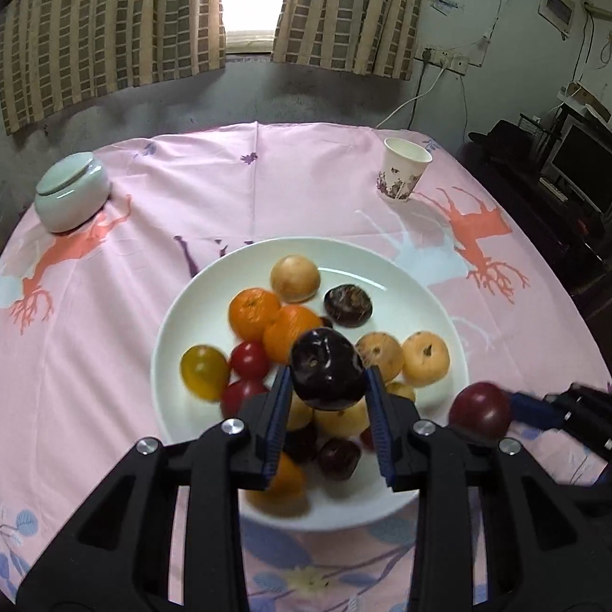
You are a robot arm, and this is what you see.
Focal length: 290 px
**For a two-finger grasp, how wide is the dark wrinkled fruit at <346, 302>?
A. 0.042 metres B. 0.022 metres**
A.

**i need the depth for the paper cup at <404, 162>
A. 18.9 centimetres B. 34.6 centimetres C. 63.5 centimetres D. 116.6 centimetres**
B.

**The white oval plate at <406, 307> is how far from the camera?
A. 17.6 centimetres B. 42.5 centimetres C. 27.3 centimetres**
C.

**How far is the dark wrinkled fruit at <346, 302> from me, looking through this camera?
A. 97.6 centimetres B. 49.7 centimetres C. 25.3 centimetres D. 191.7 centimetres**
C.

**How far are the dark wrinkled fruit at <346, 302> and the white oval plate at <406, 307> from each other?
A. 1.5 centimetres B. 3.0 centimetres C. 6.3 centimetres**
C.

